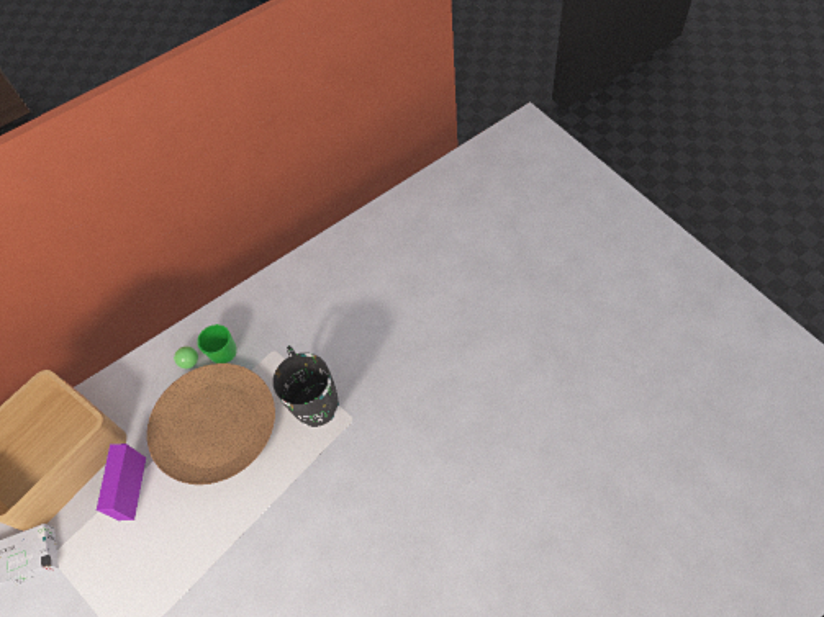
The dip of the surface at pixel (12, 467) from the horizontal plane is 0 degrees.
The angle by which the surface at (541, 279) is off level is 0 degrees.
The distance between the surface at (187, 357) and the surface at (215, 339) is 2.4 inches.
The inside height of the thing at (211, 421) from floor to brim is 0.6 inches.
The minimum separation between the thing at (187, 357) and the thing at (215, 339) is 0.5 inches.
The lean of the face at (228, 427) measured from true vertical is 90 degrees.
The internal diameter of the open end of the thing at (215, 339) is 2.1 inches.
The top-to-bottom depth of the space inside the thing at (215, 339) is 1.7 inches.
